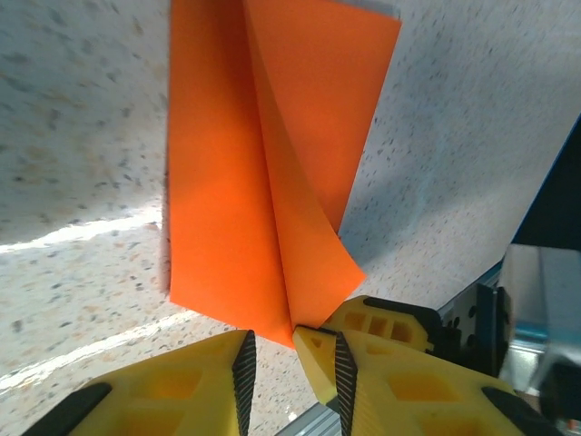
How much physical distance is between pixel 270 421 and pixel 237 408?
22.0cm

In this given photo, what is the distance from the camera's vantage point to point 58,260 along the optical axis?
0.333ft

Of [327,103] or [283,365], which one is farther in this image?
[283,365]

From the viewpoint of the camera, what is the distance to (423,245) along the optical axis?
305 millimetres

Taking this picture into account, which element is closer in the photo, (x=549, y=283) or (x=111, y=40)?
(x=111, y=40)

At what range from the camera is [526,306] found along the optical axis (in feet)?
0.37

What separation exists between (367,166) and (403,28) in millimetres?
66

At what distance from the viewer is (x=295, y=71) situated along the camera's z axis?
127mm

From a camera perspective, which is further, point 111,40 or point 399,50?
point 399,50

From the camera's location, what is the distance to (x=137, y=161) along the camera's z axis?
10.4 cm

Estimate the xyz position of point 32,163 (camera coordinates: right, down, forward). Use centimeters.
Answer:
(-6.4, -1.3, 8.6)

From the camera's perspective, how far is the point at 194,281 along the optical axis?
5.51 inches

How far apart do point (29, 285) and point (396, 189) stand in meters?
0.19

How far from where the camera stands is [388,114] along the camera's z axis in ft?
0.59

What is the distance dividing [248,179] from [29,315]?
8.1 cm

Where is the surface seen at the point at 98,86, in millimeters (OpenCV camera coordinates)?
(-48, -33, 88)

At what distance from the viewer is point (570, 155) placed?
0.57m

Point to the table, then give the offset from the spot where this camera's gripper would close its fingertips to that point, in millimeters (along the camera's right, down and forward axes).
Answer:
[73, 136], offset (-57, -55, -3)
